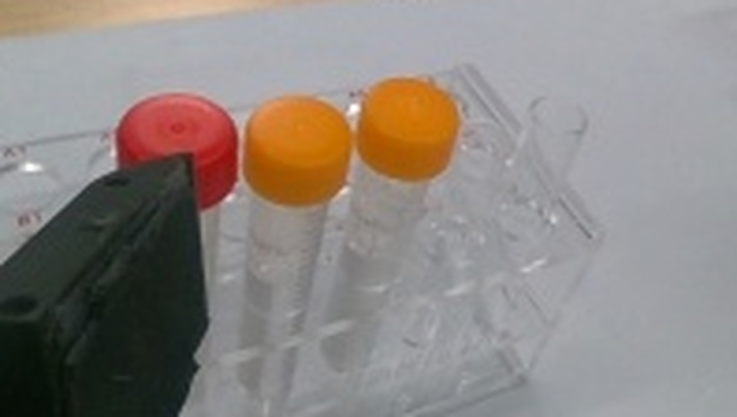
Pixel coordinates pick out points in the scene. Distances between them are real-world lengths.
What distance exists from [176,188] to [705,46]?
0.409 m

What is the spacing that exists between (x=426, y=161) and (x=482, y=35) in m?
0.257

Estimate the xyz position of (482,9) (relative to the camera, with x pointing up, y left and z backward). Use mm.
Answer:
(105, -60, -420)

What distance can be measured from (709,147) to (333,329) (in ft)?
0.825

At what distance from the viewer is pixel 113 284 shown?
2.82 inches

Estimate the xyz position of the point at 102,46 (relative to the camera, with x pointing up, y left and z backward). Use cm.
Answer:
(7.0, 11.5, -35.5)

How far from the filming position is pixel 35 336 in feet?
0.207

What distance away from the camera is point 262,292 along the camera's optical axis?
185 mm

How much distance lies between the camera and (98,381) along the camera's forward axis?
7.0 centimetres

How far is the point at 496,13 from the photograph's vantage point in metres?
0.421

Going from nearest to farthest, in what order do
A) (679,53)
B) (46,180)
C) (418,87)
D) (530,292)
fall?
(418,87)
(46,180)
(530,292)
(679,53)

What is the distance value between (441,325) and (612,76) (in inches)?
8.74

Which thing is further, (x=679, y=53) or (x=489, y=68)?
(x=679, y=53)

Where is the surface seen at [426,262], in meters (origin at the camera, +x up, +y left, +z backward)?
(-0.014, -0.015, -0.207)

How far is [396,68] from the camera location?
1.228 ft

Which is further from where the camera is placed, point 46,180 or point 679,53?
point 679,53

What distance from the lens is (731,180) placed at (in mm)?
356

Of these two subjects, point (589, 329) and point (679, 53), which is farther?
point (679, 53)

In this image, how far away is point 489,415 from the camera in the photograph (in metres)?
0.258

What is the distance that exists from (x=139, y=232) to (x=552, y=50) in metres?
0.356

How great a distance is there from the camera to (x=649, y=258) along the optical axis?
12.42 inches

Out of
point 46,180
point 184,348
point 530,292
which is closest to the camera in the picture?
point 184,348

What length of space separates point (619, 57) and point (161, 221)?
0.369 metres
